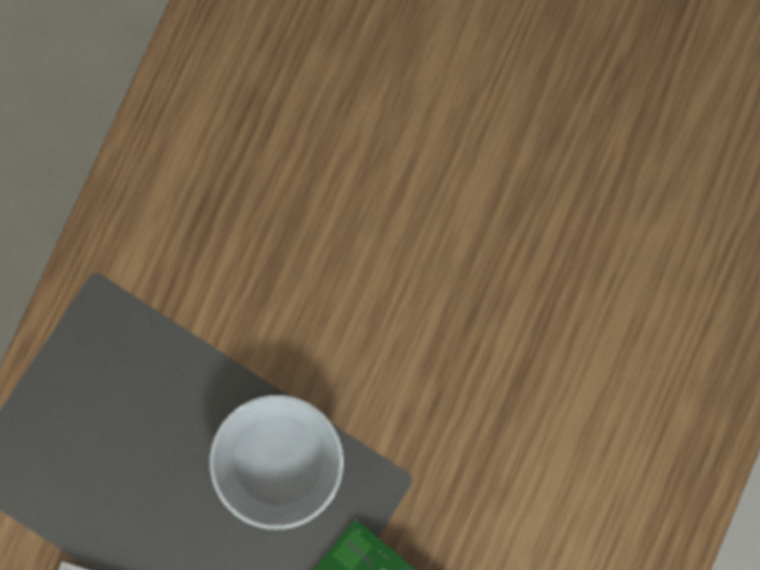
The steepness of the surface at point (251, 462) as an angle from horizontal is 0 deg.
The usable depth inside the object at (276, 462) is 5cm.
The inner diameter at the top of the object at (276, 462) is 12cm.
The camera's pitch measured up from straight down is 8 deg.
